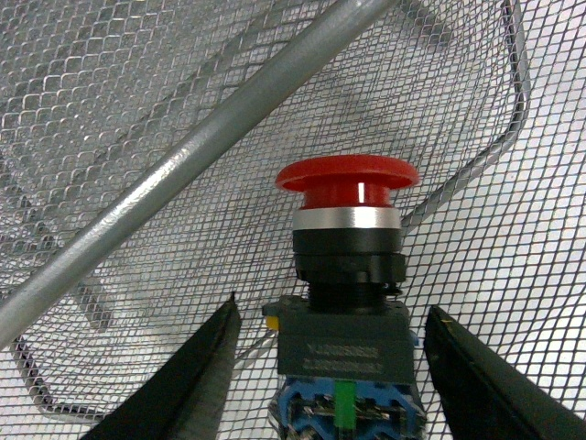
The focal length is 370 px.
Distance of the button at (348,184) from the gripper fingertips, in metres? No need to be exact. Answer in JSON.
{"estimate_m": 0.03}

